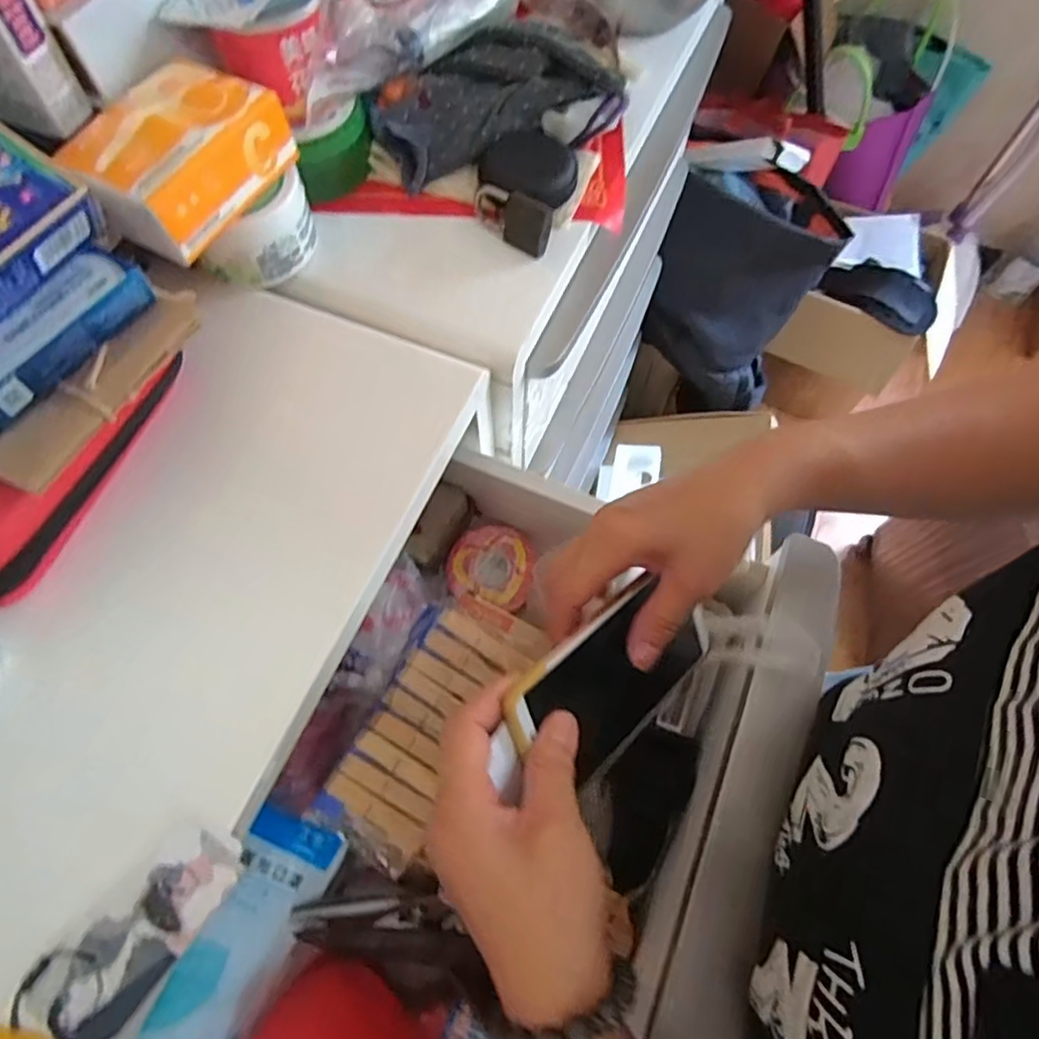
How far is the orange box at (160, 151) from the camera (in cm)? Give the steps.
Edges: (121, 235), (269, 90)
Physical size ~ 13.3 cm
Size in pixels = sqrt((269 - 121)**2 + (235 - 90)**2) = 207 px
Focal length ~ 620 px
Depth = focal length * physical size / size in pixels = 620 * 13.3 / 207 = 39.8 cm
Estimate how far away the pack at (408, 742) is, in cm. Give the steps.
Edges: (502, 612), (358, 848)
Physical size ~ 18.4 cm
Size in pixels = sqrt((502 - 358)**2 + (848 - 612)**2) = 276 px
Depth = focal length * physical size / size in pixels = 620 * 18.4 / 276 = 41.3 cm
